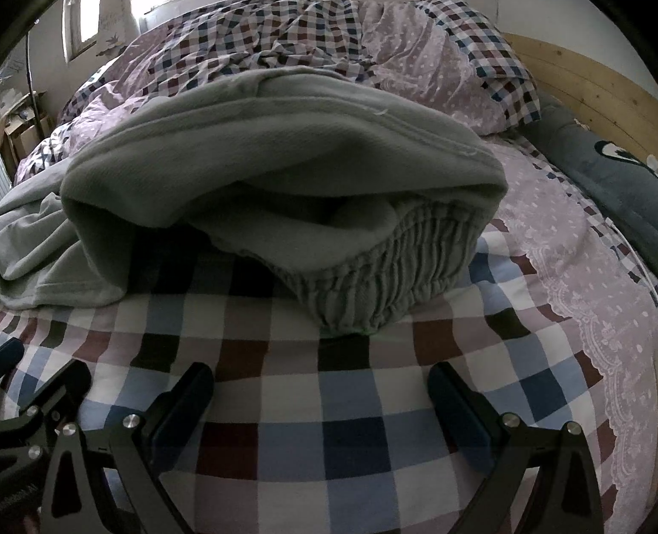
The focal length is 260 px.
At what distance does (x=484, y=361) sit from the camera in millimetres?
106

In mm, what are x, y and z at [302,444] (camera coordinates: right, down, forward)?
(-10, 65, 79)

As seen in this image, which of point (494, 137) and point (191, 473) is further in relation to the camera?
point (494, 137)

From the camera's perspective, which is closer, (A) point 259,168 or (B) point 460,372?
(A) point 259,168

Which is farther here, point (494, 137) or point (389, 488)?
point (494, 137)

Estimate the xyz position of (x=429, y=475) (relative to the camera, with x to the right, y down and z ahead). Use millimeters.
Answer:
(38, 76, 68)

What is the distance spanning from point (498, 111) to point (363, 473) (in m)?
0.61

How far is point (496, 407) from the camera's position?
0.09 m

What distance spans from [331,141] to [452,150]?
0.163 feet

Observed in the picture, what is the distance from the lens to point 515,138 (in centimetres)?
44.2

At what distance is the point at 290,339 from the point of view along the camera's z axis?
0.401 feet

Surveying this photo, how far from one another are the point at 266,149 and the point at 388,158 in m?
0.04

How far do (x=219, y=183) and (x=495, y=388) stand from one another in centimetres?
13.8

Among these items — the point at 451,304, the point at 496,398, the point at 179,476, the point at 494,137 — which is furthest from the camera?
the point at 494,137

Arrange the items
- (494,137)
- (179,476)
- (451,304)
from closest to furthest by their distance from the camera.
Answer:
(179,476)
(451,304)
(494,137)

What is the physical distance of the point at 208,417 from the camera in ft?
0.28

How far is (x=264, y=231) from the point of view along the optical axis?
9.3 centimetres

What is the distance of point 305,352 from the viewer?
0.12 meters

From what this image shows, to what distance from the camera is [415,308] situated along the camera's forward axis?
0.14 metres

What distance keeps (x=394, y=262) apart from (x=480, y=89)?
1.761ft

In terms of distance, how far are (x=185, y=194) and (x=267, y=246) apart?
35 mm

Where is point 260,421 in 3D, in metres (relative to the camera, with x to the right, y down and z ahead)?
(-0.027, 0.059, 0.086)

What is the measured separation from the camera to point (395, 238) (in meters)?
0.10
